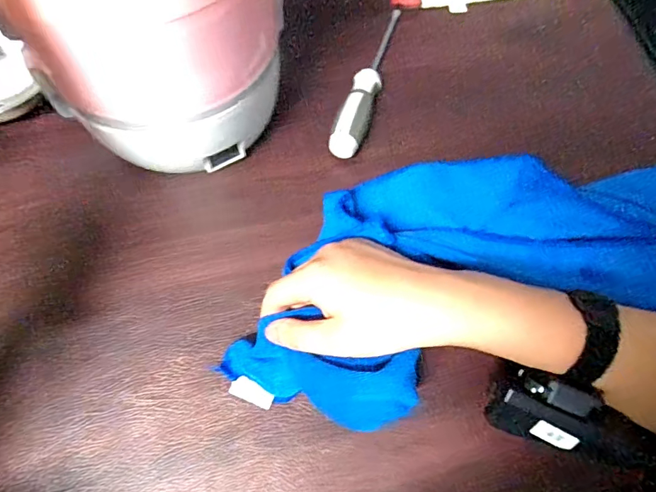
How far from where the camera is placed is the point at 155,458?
0.303m

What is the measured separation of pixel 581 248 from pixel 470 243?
9.6 cm

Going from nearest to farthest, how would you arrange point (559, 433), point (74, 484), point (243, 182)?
point (559, 433)
point (74, 484)
point (243, 182)

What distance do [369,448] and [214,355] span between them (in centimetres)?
12.6

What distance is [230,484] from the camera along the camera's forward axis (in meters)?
0.299

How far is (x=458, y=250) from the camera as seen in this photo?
332 mm

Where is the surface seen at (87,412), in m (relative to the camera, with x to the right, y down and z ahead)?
(-0.164, 0.114, 0.311)

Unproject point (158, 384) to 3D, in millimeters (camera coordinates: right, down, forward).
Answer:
(-119, 98, 320)

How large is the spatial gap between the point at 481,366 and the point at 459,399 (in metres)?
0.027

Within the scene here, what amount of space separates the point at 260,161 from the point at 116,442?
239mm

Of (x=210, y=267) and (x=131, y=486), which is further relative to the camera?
(x=210, y=267)

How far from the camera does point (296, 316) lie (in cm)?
29.1

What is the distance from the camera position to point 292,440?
307 millimetres

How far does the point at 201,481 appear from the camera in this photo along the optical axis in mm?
298

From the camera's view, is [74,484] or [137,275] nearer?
[74,484]

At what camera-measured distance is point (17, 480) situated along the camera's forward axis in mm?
288

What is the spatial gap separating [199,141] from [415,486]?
0.283m

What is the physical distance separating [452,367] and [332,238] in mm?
123

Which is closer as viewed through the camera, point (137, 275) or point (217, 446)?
point (217, 446)

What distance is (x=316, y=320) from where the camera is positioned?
285 mm

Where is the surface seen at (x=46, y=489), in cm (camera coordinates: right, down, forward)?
(-17.9, 15.5, 28.9)

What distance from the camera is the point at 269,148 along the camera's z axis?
0.398 metres

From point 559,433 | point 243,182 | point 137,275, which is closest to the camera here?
point 559,433
